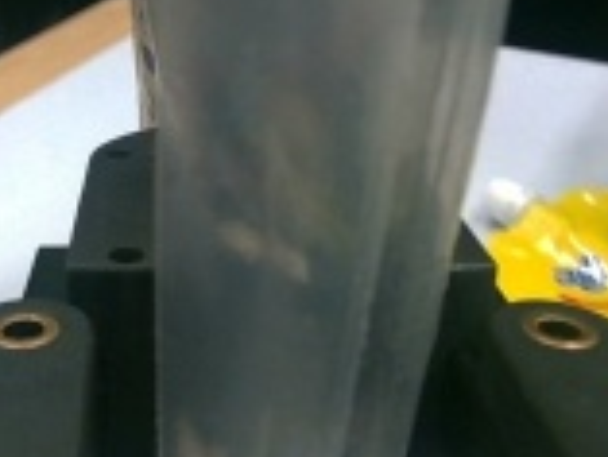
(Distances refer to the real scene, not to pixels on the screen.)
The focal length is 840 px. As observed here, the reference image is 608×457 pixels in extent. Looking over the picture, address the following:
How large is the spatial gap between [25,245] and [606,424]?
36.8 centimetres

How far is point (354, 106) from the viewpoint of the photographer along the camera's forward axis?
6.6cm

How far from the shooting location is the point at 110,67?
57.5cm

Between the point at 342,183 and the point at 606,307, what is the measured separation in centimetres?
31.8

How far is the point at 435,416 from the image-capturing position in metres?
0.090

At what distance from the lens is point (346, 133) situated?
0.219 feet

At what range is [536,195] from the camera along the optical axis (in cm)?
46.2

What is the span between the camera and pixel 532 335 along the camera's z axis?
0.083m

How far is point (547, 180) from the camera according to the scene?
1.562 ft

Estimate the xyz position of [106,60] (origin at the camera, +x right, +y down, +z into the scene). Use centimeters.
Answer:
(-14.1, -12.0, 58.8)

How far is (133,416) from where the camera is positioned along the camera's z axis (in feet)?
0.285

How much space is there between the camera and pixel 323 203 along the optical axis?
6.9 centimetres

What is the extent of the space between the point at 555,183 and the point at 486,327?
16.05 inches

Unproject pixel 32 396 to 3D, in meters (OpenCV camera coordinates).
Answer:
(-0.023, 0.014, 0.067)

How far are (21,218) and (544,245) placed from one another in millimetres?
254

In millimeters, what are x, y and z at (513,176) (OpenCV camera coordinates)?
(112, -28, 479)
